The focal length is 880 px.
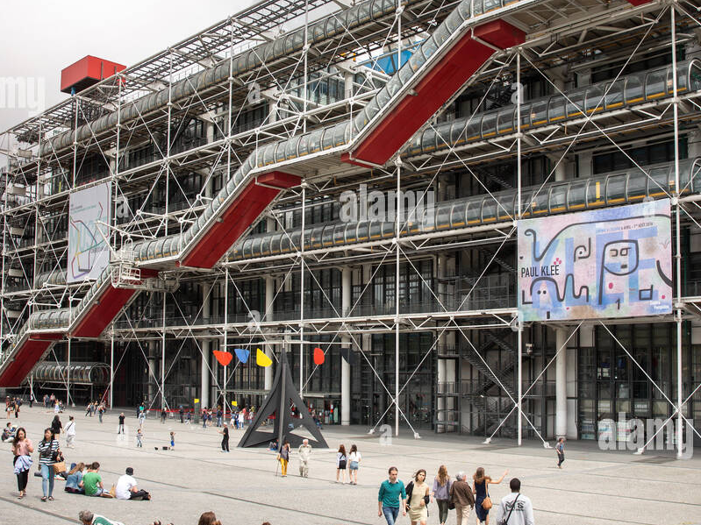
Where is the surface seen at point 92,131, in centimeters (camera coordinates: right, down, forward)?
(-1685, -857, 5788)

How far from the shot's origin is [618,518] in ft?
53.2

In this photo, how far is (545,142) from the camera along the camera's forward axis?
3188 centimetres

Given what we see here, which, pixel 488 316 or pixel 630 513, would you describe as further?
pixel 488 316

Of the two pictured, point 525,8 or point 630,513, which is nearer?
point 630,513

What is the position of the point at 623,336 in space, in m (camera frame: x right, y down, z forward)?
(9.96, 2.72, 31.59)

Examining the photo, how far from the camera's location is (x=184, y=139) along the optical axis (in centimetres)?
5521

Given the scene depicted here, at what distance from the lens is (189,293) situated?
54.1 m

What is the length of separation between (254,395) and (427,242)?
15.5m

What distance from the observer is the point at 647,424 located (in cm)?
3045

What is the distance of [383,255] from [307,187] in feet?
21.5

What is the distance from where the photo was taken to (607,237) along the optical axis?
28.5 m

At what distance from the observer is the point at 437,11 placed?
36530mm

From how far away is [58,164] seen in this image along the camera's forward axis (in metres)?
65.4

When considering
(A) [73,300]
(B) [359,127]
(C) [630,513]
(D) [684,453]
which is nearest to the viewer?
(C) [630,513]

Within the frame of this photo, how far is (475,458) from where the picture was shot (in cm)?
2649

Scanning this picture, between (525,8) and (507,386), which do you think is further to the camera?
(507,386)

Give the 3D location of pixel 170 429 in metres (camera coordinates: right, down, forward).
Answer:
(-8.08, 7.54, 39.90)

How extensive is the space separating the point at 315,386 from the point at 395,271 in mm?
7888

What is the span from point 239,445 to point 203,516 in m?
20.2

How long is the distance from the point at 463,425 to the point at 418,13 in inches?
702

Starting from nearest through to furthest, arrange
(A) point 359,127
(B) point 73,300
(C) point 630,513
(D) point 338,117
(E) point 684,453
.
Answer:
(C) point 630,513 < (E) point 684,453 < (A) point 359,127 < (D) point 338,117 < (B) point 73,300

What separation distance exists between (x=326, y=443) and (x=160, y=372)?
1028 inches
